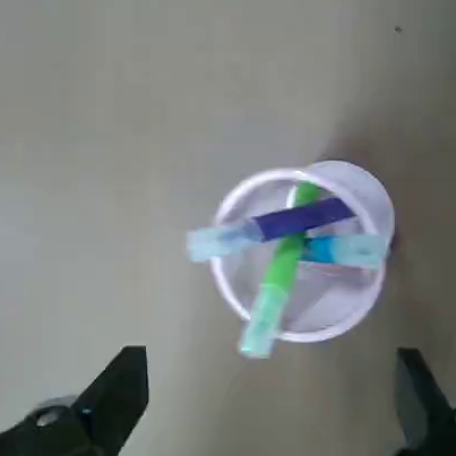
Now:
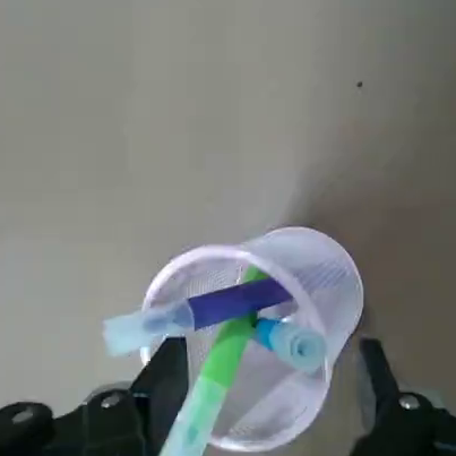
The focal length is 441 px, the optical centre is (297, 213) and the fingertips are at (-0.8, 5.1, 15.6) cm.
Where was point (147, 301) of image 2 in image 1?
[220, 217]
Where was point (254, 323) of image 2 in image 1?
[304, 240]
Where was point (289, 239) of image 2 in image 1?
[335, 168]
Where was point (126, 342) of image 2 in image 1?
[202, 252]
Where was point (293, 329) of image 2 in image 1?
[355, 237]
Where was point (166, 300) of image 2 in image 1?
[234, 218]
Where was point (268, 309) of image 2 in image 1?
[316, 230]
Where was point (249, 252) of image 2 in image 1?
[313, 174]
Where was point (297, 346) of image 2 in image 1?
[359, 249]
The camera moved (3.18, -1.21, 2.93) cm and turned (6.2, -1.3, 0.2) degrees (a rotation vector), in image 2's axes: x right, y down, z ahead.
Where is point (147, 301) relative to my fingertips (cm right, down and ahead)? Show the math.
In image 1: (220, 217)
Lens distortion: small
With the camera's turn undone = (220, 217) rotated by (-6.2, 1.3, -0.2) degrees = (230, 265)
Disparity in x = 230 - 147 = 83 px
Pixels from centre = 230 - 297 = -67 px
Depth = (focal length · move right - pixels from centre · move ahead) / disparity = (441 · 3.18 - (-67) · 2.93) / 83 = (1402.38 - (-196.31)) / 83 = 1598.69 / 83 = 19.3 cm
Right of the camera = (x - centre x) · depth / focal length = (147 - 297) · 19.3 / 441 = -6.6 cm
Down from the camera = (y - centre y) · depth / focal length = (301 - 213) · 19.3 / 441 = 3.9 cm
Offset = (right, down, depth) - fingertips = (-6.6, 3.9, 19.3) - (-0.8, 5.1, 15.6) = (-5.8, -1.2, 3.7) cm
Between the fingers? no
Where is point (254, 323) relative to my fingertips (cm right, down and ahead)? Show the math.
In image 1: (304, 240)
Lens distortion: small
With the camera's turn undone = (304, 240) rotated by (-6.2, 1.3, -0.2) degrees = (314, 288)
Disparity in x = 314 - 254 = 60 px
Pixels from centre = 314 - 297 = 17 px
Depth = (focal length · move right - pixels from centre · move ahead) / disparity = (441 · 3.18 - 17 · 2.93) / 60 = (1402.38 - 49.81) / 60 = 1352.57 / 60 = 22.5 cm
Right of the camera = (x - centre x) · depth / focal length = (254 - 297) · 22.5 / 441 = -2.2 cm
Down from the camera = (y - centre y) · depth / focal length = (323 - 213) · 22.5 / 441 = 5.6 cm
Offset = (right, down, depth) - fingertips = (-2.2, 5.6, 22.5) - (-0.8, 5.1, 15.6) = (-1.4, 0.5, 6.9) cm
Between the fingers? no
